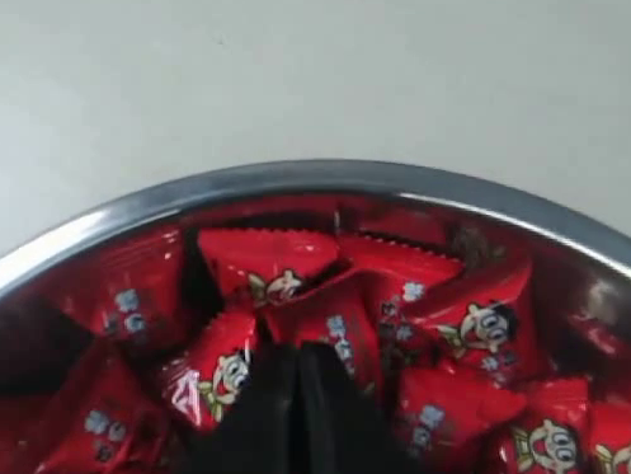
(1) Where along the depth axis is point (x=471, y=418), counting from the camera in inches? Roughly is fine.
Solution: 5 inches
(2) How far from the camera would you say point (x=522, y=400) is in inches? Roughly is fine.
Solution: 5 inches
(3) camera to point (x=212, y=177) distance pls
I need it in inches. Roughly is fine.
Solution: 5 inches
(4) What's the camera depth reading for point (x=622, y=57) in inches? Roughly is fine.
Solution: 7 inches
